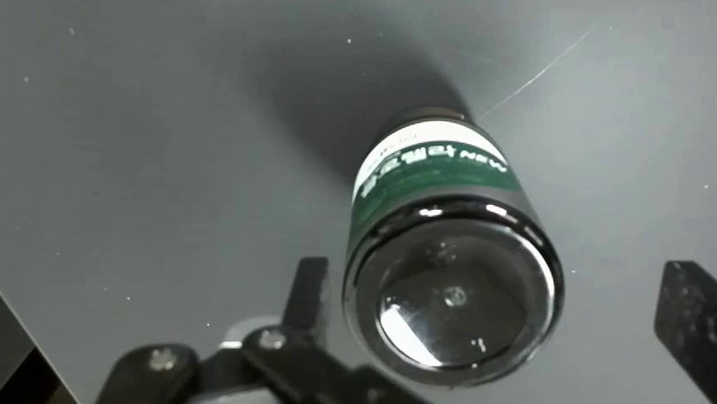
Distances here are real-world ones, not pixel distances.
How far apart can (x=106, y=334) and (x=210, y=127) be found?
0.426 feet

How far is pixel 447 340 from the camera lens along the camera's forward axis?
17.6 centimetres

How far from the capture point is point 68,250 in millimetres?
305

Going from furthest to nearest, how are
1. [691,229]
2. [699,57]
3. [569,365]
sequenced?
1. [569,365]
2. [691,229]
3. [699,57]

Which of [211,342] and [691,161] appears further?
[211,342]

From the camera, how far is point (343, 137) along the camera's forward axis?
0.277 metres

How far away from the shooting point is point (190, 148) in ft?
0.926

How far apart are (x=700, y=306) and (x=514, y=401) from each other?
0.216 meters

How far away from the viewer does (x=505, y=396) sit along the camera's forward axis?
1.087 feet

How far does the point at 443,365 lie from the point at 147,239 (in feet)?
0.588

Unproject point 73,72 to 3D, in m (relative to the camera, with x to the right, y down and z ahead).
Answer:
(-0.122, -0.056, 0.270)

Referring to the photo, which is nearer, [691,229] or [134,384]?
[134,384]

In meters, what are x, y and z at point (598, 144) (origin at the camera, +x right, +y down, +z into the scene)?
(0.109, -0.026, 0.274)

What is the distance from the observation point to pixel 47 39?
26.5 centimetres

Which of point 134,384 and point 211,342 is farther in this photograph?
point 211,342

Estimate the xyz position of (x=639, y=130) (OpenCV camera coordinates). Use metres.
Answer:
(0.126, -0.032, 0.271)

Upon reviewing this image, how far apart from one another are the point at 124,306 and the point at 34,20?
141mm

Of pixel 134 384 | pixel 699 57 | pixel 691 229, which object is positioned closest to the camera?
pixel 134 384

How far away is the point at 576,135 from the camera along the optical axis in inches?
10.74

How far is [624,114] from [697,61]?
3.6cm

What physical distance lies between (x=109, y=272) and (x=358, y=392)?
0.820 ft

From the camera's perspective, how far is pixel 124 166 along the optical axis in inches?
11.29

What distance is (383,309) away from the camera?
0.562 feet
